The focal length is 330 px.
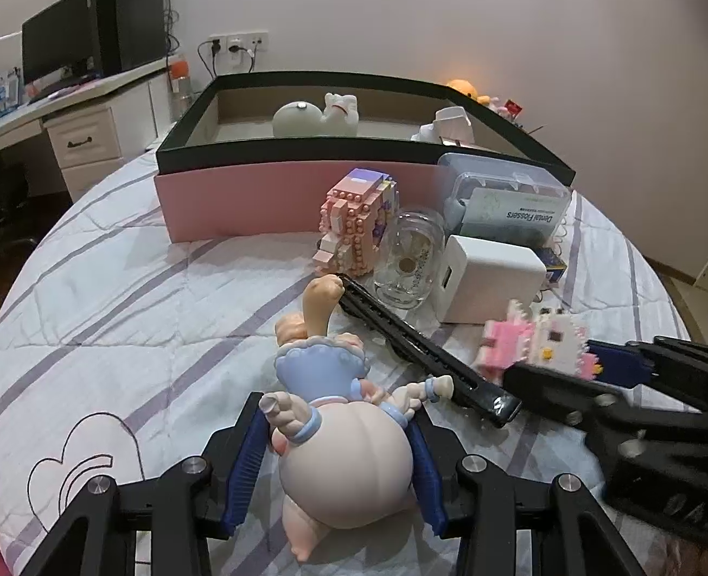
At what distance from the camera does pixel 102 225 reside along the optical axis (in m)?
0.181

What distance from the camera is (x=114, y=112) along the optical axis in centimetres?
70.9

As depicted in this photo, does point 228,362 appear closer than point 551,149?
Yes

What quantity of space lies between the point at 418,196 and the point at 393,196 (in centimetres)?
3.4

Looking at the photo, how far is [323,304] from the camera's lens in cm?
10.7

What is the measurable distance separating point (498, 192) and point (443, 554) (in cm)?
16.6

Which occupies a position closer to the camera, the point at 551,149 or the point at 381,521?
the point at 381,521

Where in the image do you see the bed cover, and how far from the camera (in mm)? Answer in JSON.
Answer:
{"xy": [120, 327], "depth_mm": 128}

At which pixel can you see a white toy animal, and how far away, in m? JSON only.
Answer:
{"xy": [316, 115], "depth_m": 0.229}

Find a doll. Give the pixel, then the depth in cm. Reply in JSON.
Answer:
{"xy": [338, 435], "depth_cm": 7.7}

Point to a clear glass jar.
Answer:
(405, 260)

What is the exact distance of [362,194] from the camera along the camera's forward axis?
145 millimetres

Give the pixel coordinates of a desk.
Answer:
(66, 103)

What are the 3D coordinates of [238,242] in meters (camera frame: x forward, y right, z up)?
(0.180, -0.064, 0.026)

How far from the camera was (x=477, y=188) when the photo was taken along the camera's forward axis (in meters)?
0.159

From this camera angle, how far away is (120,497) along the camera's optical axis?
0.055 meters

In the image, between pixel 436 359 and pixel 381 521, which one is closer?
pixel 381 521

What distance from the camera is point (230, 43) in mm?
994

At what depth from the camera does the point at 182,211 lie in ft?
0.544

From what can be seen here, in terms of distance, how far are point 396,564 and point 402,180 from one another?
181 mm

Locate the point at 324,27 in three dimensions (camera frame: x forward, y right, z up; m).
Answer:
(0.989, -0.088, 1.001)

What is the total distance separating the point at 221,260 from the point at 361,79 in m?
0.293

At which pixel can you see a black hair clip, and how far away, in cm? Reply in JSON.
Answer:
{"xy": [424, 353], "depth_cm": 13.0}
